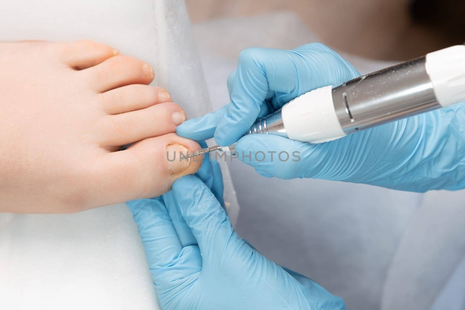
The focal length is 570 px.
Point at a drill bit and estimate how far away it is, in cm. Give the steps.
Pixel: (204, 151)
Edges: (187, 156), (221, 147)
Size in the image = sqrt((221 - 187)^2 + (156 - 147)^2) = 35 px
True size ≈ 1.8 cm
Depth = focal length * true size / size in the image = 570 * 1.8 / 35 = 29.3 cm
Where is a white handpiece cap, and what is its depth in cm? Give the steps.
Pixel: (312, 117)
Edges: (281, 115), (338, 120)
Size in the image = sqrt((338 - 281)^2 + (120 - 115)^2) = 57 px
True size ≈ 2.7 cm
Depth = focal length * true size / size in the image = 570 * 2.7 / 57 = 27.0 cm
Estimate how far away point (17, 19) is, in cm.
32.6
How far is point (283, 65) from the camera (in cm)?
28.6
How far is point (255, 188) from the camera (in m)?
0.400
